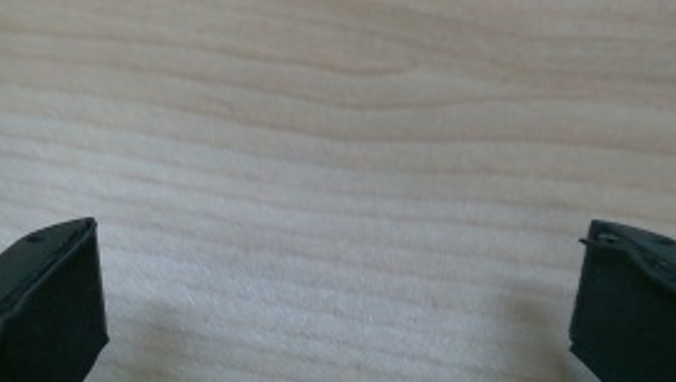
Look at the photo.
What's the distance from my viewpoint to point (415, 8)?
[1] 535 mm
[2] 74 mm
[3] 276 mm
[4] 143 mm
[4]
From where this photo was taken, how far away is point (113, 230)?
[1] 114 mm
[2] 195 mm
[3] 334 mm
[1]
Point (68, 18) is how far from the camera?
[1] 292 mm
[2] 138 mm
[2]
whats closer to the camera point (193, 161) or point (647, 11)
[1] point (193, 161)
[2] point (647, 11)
[1]
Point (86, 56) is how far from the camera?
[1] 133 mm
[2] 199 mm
[1]
